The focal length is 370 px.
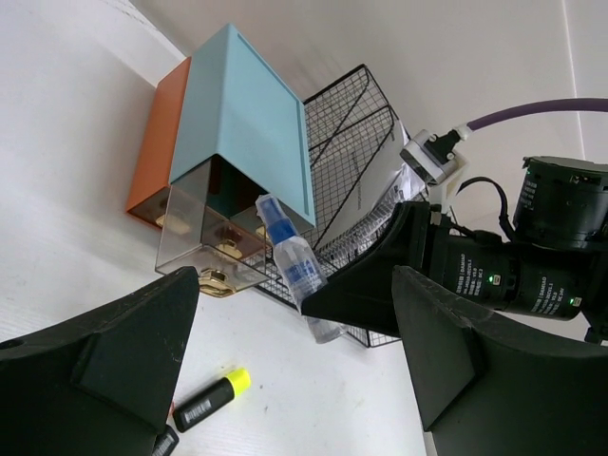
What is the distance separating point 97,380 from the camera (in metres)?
0.078

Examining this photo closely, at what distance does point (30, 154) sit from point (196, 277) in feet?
0.990

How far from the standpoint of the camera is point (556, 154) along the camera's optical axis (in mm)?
851

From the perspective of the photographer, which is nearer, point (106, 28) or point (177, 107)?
point (177, 107)

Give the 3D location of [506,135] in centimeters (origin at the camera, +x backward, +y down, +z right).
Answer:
(-80.5, -21.4, 43.7)

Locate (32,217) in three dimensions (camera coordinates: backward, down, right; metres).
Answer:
(-0.324, -0.014, -0.241)

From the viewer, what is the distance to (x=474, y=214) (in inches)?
40.00

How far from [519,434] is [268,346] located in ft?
1.584

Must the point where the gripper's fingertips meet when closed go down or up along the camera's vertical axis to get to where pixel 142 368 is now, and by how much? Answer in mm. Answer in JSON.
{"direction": "down", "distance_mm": 20}

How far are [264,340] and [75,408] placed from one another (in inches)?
18.27

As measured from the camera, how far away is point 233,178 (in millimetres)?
368

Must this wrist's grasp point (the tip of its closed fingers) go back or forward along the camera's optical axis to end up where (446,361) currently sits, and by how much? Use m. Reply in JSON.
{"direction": "back", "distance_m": 0.057}

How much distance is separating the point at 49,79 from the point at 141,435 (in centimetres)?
42.8

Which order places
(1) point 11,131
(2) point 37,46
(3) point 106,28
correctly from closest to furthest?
(1) point 11,131
(2) point 37,46
(3) point 106,28

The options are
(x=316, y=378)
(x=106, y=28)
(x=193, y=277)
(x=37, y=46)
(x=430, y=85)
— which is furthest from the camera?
(x=430, y=85)

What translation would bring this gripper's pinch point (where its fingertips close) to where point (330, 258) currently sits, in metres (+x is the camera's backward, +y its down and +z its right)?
(-0.460, 0.025, 0.044)

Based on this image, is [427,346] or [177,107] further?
[177,107]

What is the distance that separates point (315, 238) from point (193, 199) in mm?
298

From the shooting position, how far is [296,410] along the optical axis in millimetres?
521

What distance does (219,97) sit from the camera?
1.257 ft

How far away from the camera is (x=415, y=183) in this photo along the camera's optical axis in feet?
1.764

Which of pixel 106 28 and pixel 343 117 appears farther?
pixel 343 117

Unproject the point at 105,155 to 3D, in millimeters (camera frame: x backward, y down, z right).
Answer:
(-413, -87, -225)

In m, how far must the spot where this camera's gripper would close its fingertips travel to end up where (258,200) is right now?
0.173

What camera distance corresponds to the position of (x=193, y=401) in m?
0.378

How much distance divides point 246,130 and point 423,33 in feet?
1.361

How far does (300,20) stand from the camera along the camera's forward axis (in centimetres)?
60.1
